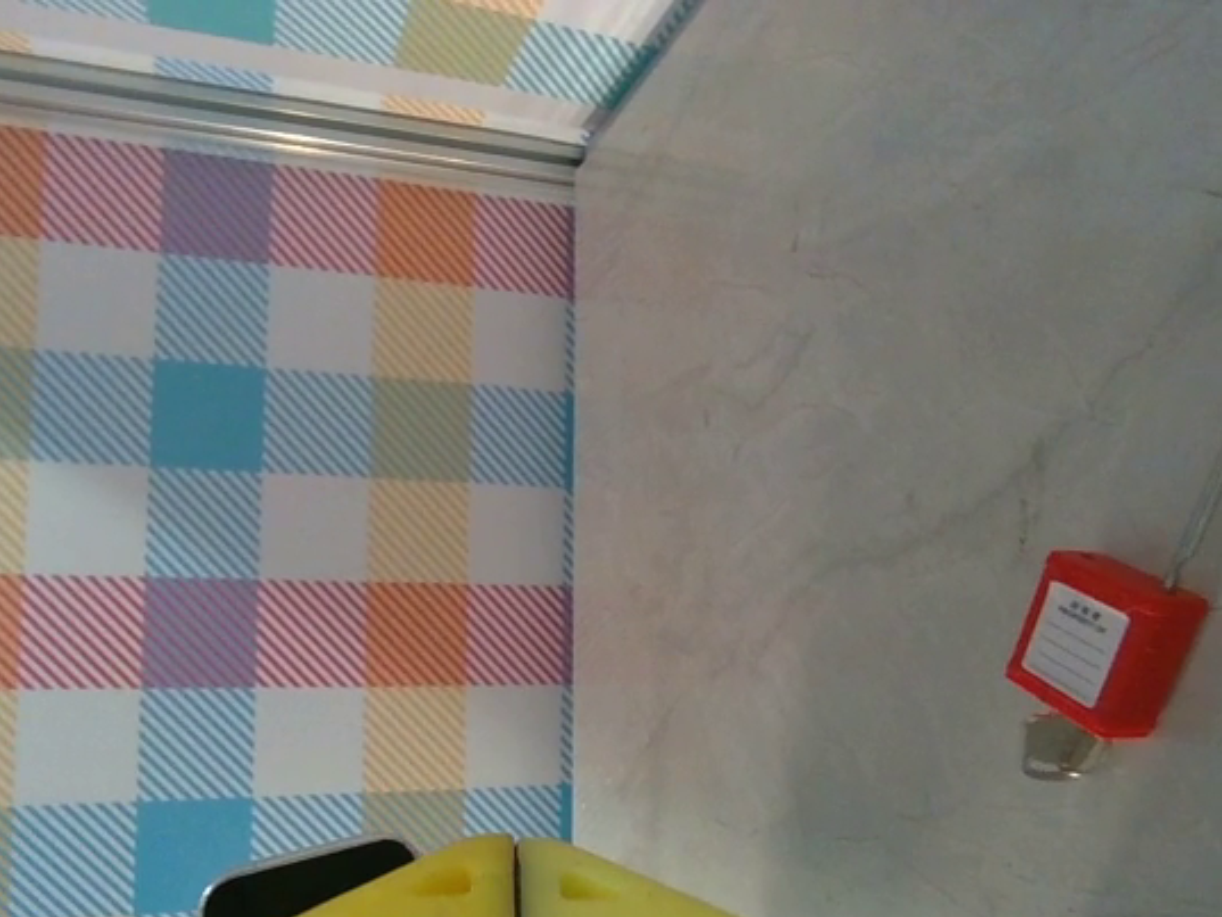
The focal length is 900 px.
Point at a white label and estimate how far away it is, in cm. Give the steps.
Pixel: (1075, 642)
Endpoints: (1056, 687), (1091, 600)
Span in pixels = √((1091 - 1056)² + (687 - 600)²) = 94 px
True span ≈ 2.9 cm
Depth = focal length × true span / span in pixels = 900 × 2.9 / 94 = 27.8 cm
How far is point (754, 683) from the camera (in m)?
0.469
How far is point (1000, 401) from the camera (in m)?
0.321
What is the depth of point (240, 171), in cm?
73.7
